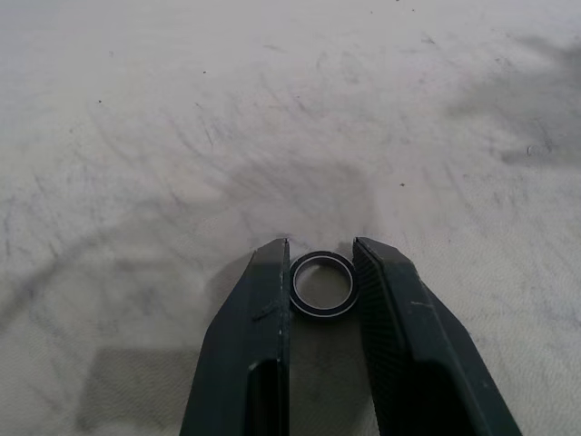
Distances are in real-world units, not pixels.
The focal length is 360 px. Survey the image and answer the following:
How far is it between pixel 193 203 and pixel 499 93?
14.1 centimetres

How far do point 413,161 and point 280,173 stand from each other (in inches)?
1.91

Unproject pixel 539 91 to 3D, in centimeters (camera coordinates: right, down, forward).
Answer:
(11.1, -5.8, 15.9)

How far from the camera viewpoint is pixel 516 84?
16.3 centimetres

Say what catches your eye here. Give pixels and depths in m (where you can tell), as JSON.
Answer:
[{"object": "small black ring", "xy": [322, 286]}, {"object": "table", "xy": [182, 135], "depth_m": 0.137}]

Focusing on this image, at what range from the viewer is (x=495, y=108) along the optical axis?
151 millimetres

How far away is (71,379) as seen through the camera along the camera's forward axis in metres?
0.084

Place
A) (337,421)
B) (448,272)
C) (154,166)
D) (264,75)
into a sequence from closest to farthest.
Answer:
(337,421) → (448,272) → (154,166) → (264,75)

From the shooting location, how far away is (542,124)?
144 mm

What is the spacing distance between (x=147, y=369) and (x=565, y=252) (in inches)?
4.72

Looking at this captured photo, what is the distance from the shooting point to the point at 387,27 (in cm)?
19.4

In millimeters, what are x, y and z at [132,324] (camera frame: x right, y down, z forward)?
(-41, 27, 92)

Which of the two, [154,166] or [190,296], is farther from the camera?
[154,166]

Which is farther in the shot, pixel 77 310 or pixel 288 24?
pixel 288 24

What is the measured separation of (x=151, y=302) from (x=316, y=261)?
4.7 cm

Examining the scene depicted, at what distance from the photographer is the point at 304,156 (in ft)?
0.431

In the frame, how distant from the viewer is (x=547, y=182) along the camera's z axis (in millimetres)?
124

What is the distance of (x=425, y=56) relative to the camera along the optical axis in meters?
0.176
